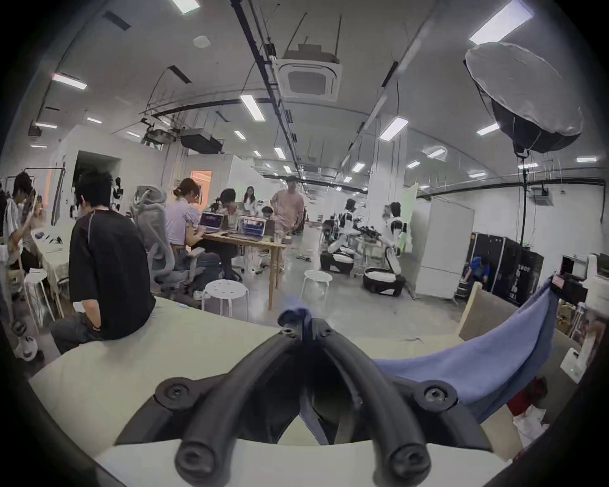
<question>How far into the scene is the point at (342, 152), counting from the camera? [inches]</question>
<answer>about 291.8 inches</answer>
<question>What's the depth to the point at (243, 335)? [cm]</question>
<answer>about 73.4 centimeters</answer>
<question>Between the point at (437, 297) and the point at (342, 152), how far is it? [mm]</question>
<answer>about 7005 millimeters</answer>
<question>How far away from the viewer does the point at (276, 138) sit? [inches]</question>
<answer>about 252.8 inches</answer>
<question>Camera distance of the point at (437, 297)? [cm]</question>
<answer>about 269.0 centimeters</answer>
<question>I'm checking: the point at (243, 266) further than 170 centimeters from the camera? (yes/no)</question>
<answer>yes</answer>
